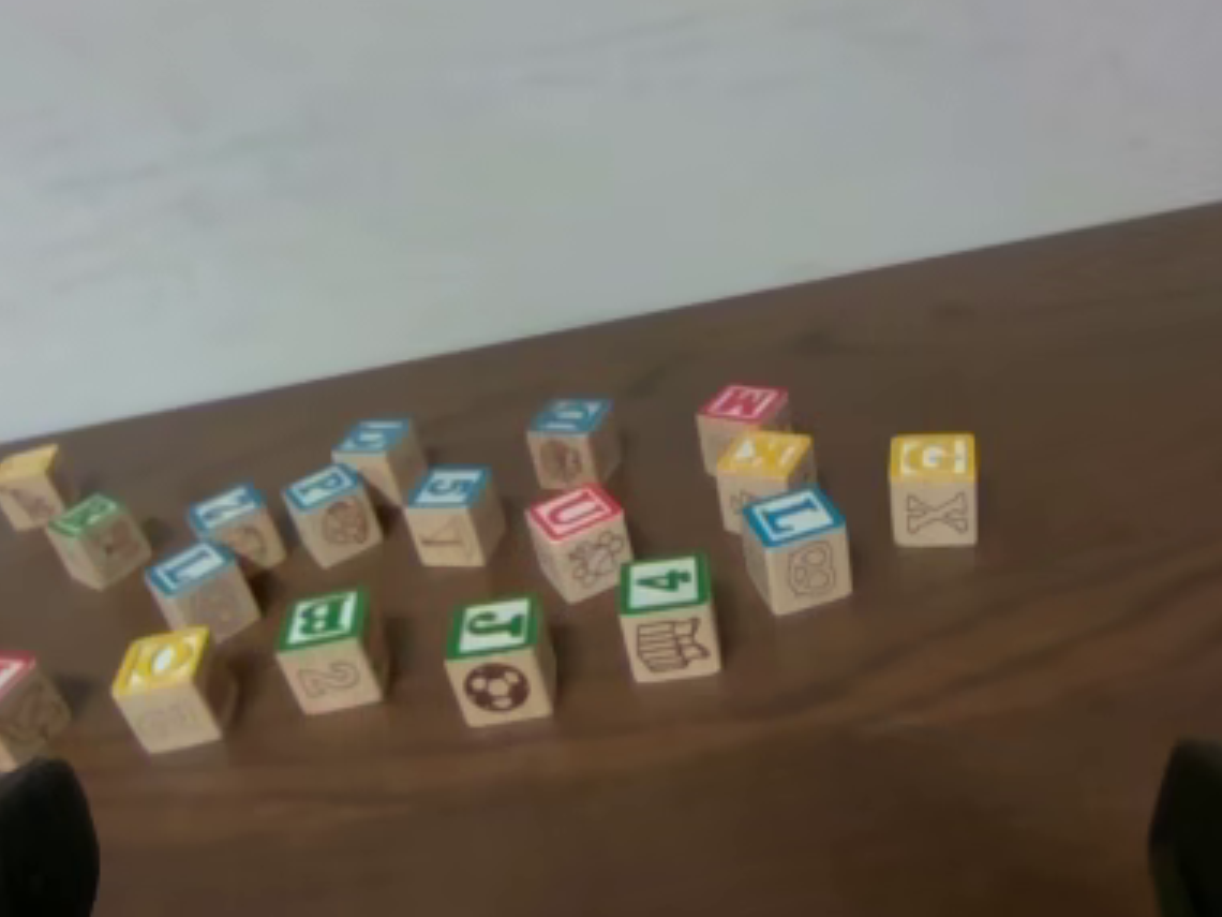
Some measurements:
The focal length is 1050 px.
> Is the wooden cube near (496, 657) narrow enough for a 80 millimetres grip? Write 1 for yes and 0 for no.
1
> Which way sideways should the block near (332, 635) move so that it sits halfway across the photo horizontally?
right
